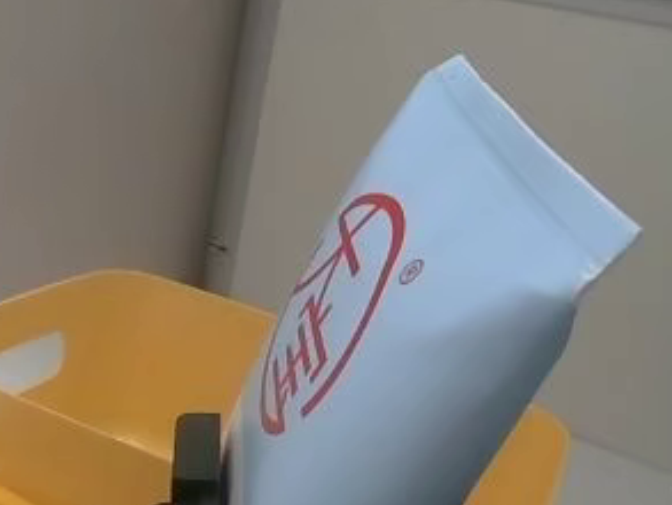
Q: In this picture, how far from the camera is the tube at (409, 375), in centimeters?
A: Roughly 12.1 cm
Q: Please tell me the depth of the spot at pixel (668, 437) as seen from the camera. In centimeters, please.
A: Roughly 70.0 cm
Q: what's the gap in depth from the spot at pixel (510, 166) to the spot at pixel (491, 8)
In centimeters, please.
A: Roughly 58.4 cm
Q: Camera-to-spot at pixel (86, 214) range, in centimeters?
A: Roughly 68.6 cm
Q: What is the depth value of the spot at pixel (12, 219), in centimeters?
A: Roughly 61.1 cm
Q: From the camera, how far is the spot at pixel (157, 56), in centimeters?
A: Roughly 70.0 cm
